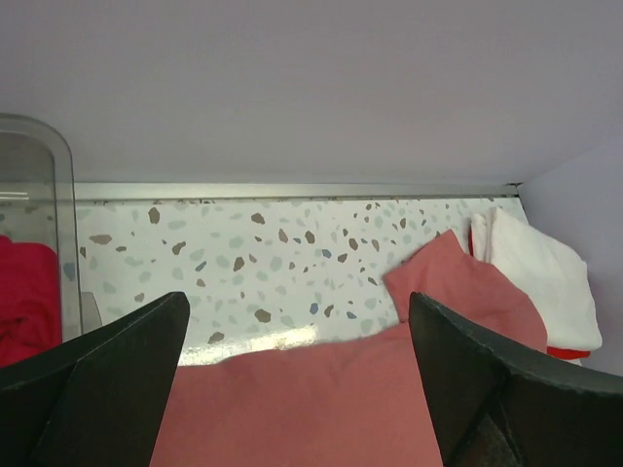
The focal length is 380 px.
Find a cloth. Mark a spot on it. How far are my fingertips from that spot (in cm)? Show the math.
Where the fingertips would meet: pixel (296, 299), depth ~ 14.8 cm
Cloth: pixel (535, 262), depth ~ 66.0 cm
Forward = object depth - fingertip depth = 66.0 - 14.8 = 51.2 cm
Right of the fingertips ~ 39.0 cm
Down from the fingertips ~ 2.0 cm
Distance = sqrt(forward**2 + right**2 + down**2) = sqrt(51.2**2 + 39.0**2 + 2.0**2) = 64.4 cm
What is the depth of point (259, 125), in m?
0.41
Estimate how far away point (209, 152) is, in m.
0.44
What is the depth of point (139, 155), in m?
0.41
